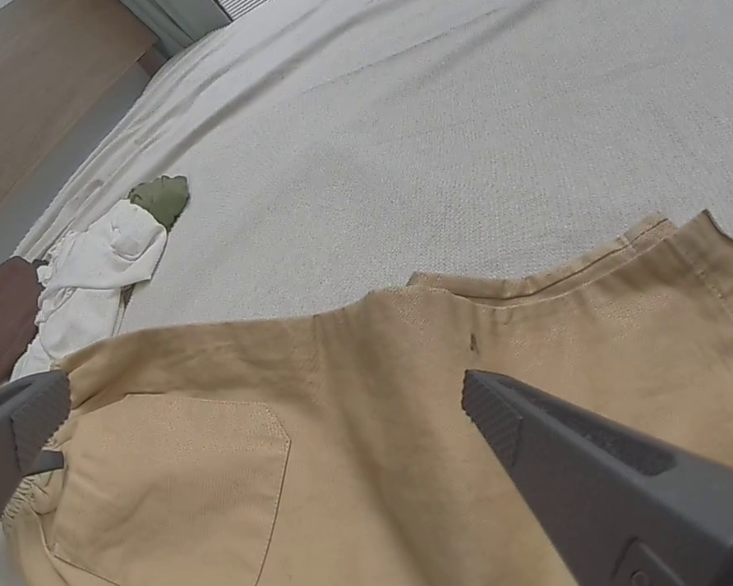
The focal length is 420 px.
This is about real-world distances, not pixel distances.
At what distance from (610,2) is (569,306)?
26.9 cm

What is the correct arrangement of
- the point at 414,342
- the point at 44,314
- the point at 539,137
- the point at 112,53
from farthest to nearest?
1. the point at 112,53
2. the point at 44,314
3. the point at 539,137
4. the point at 414,342

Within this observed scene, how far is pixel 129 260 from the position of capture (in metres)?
0.41

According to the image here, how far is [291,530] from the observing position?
21.0 cm

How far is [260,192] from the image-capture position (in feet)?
1.30

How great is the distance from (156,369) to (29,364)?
8.78 inches

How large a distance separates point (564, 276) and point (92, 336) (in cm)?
39.4

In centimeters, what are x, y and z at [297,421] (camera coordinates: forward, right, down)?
(23.2, -3.4, 7.0)

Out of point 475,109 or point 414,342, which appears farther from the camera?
point 475,109

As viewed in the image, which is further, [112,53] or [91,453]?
[112,53]

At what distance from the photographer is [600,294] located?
0.19 m

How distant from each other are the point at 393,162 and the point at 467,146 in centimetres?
6.0

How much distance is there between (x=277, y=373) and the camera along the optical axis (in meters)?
0.24

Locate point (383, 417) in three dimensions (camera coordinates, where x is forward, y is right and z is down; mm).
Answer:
(183, 8, 51)

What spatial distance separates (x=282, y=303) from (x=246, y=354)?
0.204ft

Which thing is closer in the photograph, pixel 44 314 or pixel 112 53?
pixel 44 314

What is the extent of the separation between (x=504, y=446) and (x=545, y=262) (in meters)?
0.15

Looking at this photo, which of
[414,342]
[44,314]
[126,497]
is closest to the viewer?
[414,342]

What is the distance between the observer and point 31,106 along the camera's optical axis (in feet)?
2.57

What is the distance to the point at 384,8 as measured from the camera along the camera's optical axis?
49.5 centimetres

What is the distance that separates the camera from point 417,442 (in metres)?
0.17

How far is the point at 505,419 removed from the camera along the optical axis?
0.296 ft

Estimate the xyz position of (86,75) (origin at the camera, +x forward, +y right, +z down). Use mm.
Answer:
(911, -779, -580)
